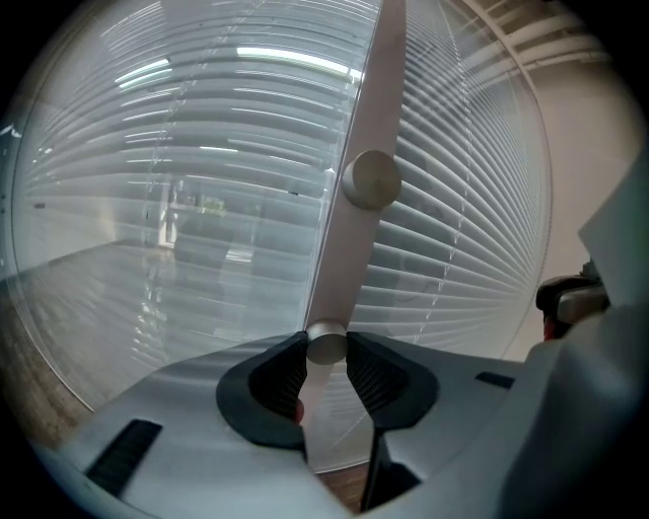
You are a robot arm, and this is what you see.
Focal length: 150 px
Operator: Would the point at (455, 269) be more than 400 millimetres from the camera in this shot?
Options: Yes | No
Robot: No
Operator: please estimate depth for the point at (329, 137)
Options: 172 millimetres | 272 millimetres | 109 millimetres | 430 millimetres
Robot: 109 millimetres
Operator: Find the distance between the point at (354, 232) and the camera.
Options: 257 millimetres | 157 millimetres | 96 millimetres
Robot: 96 millimetres
